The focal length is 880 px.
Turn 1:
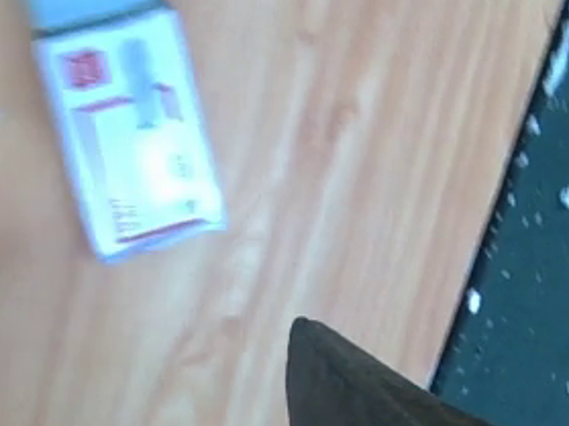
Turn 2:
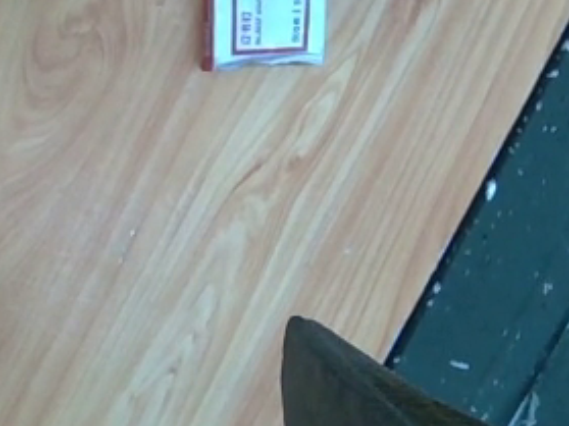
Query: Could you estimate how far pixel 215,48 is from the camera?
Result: 290 mm
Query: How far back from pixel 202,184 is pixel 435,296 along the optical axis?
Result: 49 mm
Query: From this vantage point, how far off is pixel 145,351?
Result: 318 mm
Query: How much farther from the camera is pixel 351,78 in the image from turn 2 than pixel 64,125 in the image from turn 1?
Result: 82 mm
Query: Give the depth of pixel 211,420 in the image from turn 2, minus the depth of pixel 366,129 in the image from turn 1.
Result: 55 mm
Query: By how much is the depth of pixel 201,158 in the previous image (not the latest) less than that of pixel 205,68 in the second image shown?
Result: 39 mm
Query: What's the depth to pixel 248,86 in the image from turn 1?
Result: 266 mm
